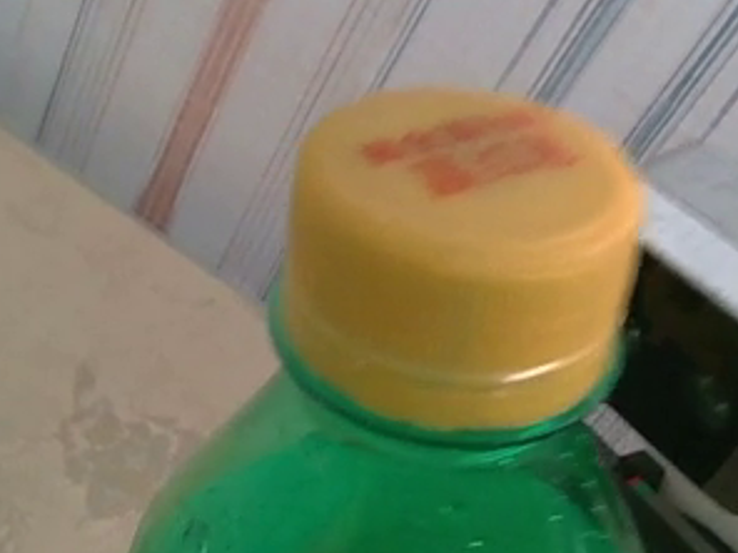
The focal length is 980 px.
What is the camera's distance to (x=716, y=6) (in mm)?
616

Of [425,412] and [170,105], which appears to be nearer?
[425,412]

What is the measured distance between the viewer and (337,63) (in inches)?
28.67

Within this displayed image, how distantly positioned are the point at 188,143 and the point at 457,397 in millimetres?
745

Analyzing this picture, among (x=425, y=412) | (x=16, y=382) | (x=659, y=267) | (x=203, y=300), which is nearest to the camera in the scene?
(x=425, y=412)

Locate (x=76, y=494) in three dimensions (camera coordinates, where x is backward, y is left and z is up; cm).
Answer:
(-56.4, 16.7, -12.5)

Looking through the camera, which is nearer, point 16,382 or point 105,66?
point 16,382

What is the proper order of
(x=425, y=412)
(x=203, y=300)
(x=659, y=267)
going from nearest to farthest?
(x=425, y=412), (x=659, y=267), (x=203, y=300)

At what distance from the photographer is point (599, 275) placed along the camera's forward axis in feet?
0.27

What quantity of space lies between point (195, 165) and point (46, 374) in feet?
0.83

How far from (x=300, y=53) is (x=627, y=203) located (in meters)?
0.68

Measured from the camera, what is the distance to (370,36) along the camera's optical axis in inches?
27.98

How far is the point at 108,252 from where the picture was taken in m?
0.73

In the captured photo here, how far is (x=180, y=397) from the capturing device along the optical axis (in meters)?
0.65

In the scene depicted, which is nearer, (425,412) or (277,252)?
(425,412)

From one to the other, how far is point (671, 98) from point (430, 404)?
61.3 centimetres

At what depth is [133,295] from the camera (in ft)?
2.32

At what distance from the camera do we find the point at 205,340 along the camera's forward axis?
70.7 centimetres

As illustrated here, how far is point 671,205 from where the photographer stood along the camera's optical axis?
5.43 inches

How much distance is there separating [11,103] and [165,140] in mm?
149

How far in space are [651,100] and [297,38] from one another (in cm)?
26.3

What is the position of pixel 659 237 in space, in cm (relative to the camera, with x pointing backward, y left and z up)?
(-13.5, -4.1, 0.5)

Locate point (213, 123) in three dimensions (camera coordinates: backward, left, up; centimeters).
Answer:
(-78.8, 12.3, 12.2)
